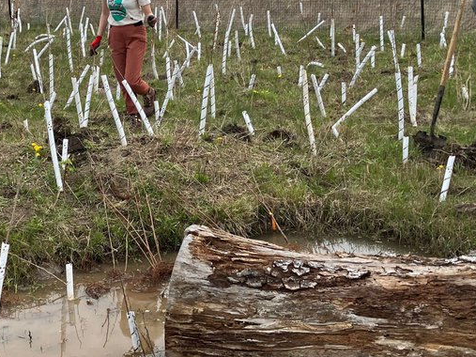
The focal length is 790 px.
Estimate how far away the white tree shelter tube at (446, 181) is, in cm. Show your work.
Edges: (452, 155), (442, 201)
Real span ≈ 28.4 cm
Span in the image = √((452 − 442)² + (201 − 155)²) = 47 px
Depth = focal length × real span / span in the image = 790 × 28.4 / 47 = 477.4 cm
